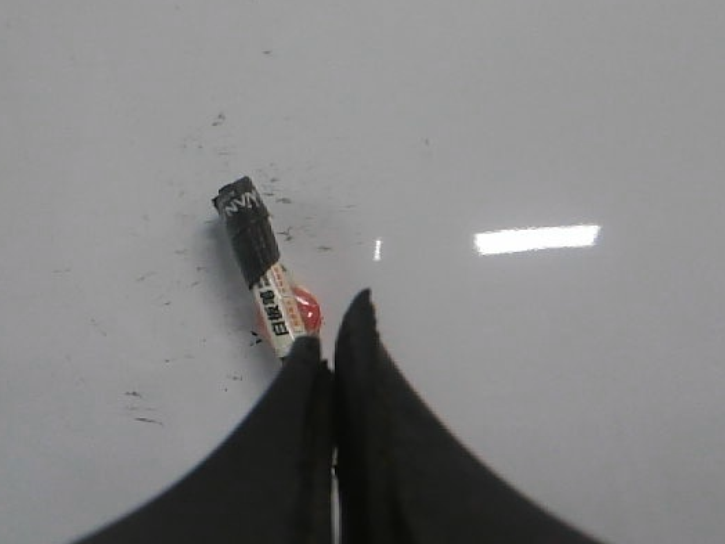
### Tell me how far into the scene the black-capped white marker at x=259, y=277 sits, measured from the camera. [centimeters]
29.8 centimetres

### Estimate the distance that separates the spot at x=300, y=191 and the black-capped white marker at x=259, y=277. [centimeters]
5.3 centimetres

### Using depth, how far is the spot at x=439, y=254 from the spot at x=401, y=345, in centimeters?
4.7 centimetres

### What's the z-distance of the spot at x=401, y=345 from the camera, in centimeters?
32.4 centimetres

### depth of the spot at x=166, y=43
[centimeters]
33.0 centimetres

